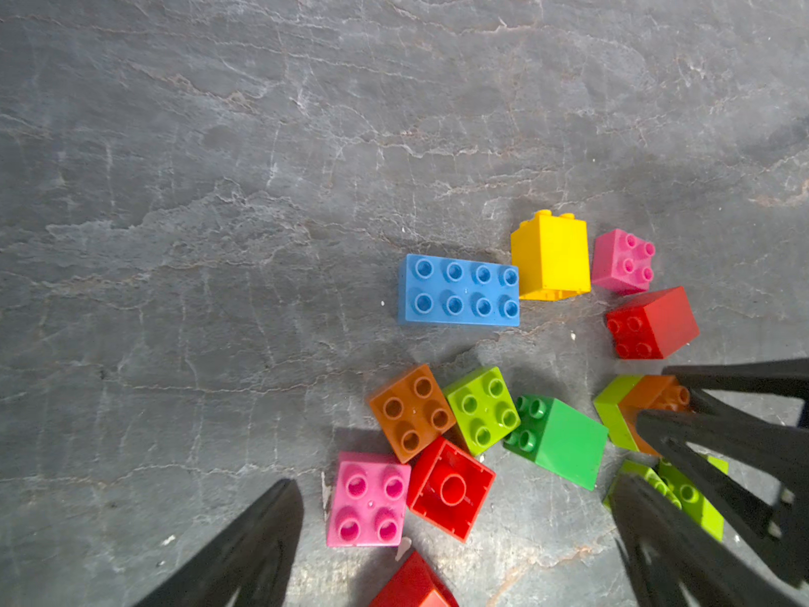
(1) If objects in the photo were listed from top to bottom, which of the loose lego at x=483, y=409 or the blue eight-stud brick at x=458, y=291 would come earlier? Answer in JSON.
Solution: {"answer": "the blue eight-stud brick"}
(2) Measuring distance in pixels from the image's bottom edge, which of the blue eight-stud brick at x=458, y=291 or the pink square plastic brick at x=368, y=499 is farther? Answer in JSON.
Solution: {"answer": "the blue eight-stud brick"}
